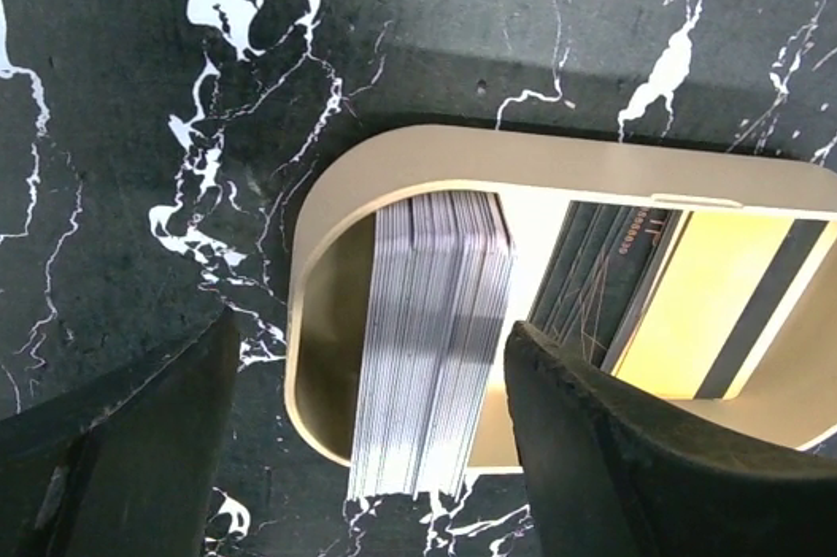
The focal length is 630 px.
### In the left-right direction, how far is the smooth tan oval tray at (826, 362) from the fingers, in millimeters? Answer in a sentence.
The arm's lateral step to align the jaws with the smooth tan oval tray at (826, 362) is 154 mm right.

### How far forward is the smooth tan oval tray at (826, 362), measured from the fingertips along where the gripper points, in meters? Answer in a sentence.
The along-axis distance from the fingertips to the smooth tan oval tray at (826, 362) works out to 0.024 m.

